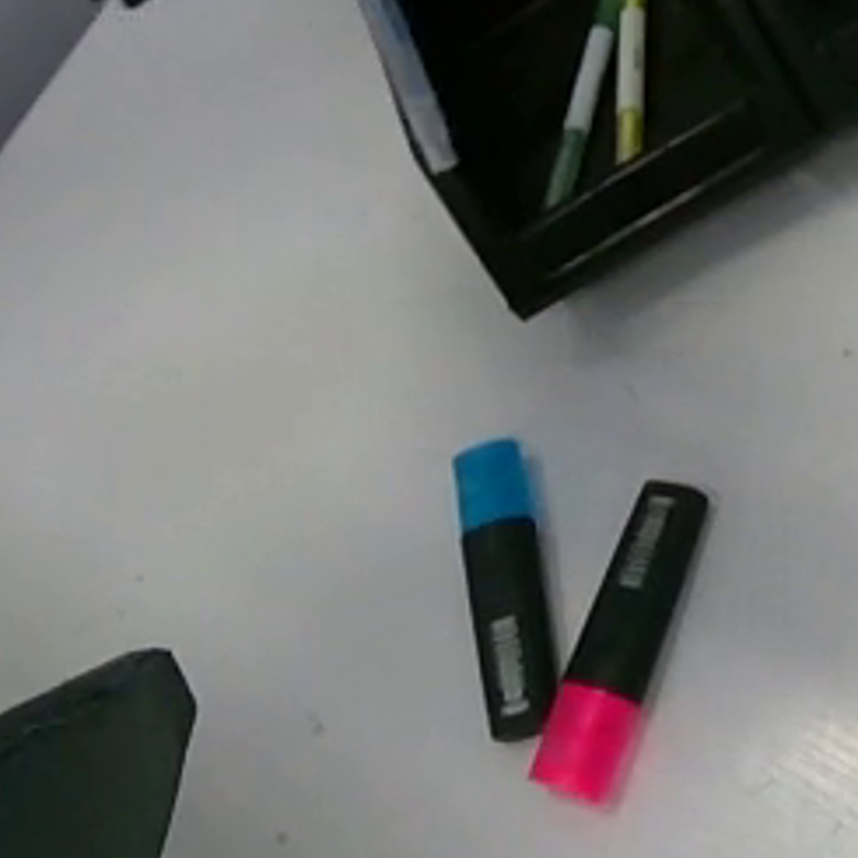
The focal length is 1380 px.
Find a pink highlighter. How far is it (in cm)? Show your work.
Location: (579, 761)
Edge pixels: (567, 796), (677, 486)
Span in pixels = √((677 - 567)² + (796 - 486)²) = 329 px
Actual span ≈ 10.4 cm
Depth = focal length × actual span / span in pixels = 1380 × 10.4 / 329 = 43.6 cm
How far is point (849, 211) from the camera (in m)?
0.472
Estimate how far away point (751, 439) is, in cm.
45.4
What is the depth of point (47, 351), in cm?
63.1
